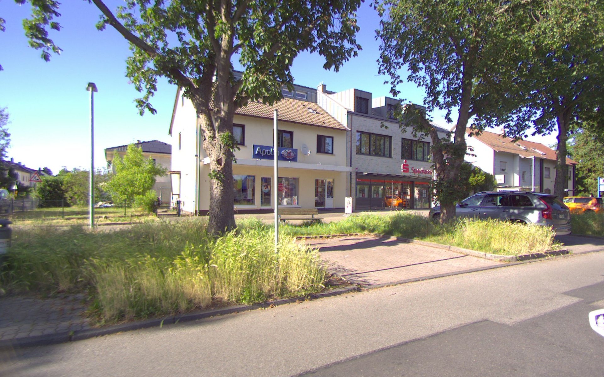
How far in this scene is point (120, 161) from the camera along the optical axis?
28566mm

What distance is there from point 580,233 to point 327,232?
35.4ft

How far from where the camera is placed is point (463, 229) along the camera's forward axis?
9108mm

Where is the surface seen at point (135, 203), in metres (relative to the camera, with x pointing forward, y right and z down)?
(20.36, -11.11, 0.81)

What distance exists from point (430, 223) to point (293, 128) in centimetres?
1320

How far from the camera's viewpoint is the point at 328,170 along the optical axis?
23304mm

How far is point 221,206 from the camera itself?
6974 millimetres

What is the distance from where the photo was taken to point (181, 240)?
585 centimetres

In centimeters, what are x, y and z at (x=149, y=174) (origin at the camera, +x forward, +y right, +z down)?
(2658, -1328, -132)

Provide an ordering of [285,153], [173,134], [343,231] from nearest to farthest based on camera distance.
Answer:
[343,231], [285,153], [173,134]

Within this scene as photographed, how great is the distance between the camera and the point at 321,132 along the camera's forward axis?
22954mm

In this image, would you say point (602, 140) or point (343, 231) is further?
point (602, 140)

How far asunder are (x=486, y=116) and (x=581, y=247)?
5.44 m

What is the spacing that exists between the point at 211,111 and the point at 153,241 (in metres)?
3.07

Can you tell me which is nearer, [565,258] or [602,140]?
[565,258]

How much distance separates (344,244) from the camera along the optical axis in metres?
9.02

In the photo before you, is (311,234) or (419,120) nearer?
(311,234)

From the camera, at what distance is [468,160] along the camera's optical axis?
1349 inches

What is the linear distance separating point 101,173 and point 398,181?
28.1m

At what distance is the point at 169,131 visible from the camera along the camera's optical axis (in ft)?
83.4

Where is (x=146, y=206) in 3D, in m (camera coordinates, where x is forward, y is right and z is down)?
(16.85, -8.58, 0.81)

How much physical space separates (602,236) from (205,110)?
15.4 metres

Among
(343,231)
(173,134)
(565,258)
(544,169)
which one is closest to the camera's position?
(565,258)
